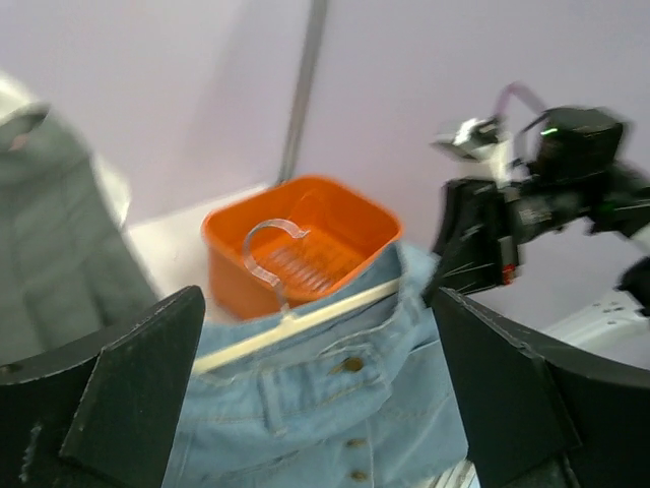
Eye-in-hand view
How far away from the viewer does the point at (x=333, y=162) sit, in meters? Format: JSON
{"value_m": 1.108}
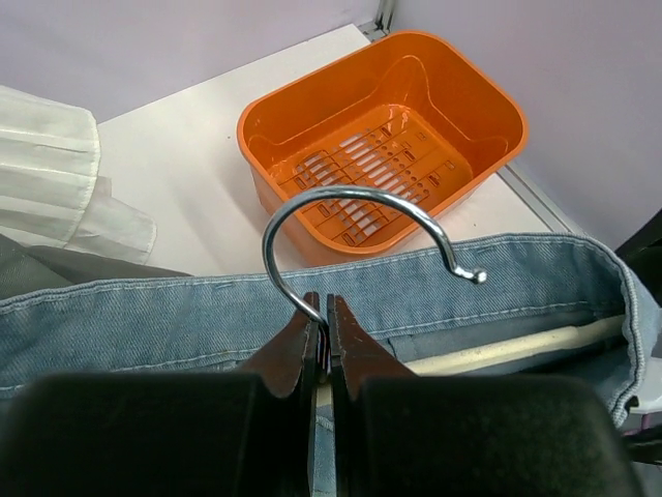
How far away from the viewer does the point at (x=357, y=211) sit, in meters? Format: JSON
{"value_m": 0.673}
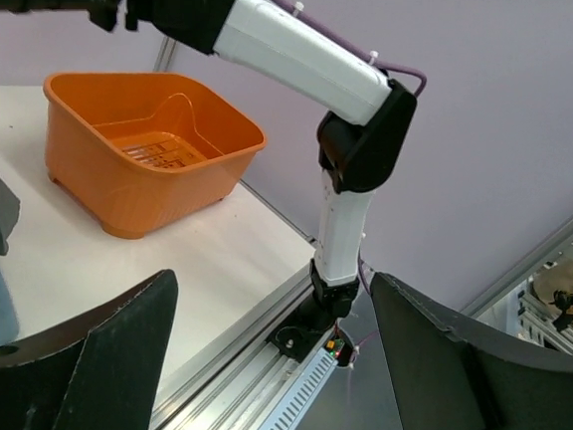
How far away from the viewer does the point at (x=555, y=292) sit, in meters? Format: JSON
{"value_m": 1.194}
